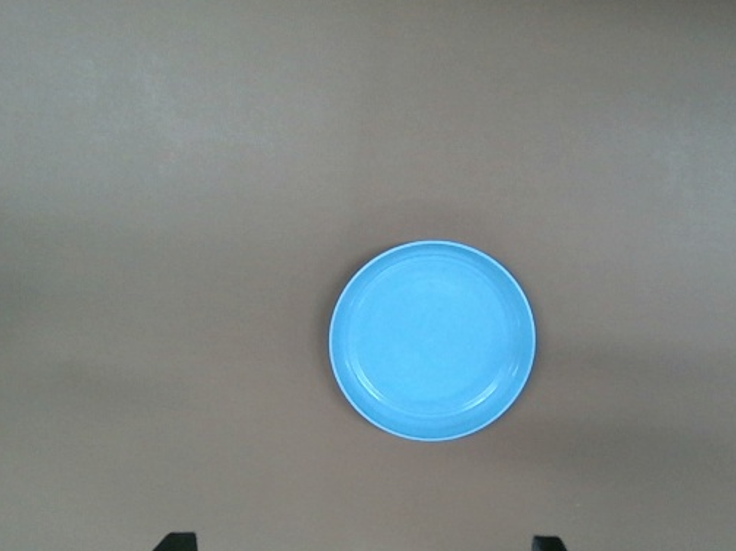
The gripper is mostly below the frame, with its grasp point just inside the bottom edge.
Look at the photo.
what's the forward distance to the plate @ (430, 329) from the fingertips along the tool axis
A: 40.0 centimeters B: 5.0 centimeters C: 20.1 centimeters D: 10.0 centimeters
A
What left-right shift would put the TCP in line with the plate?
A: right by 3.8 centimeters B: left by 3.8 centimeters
A
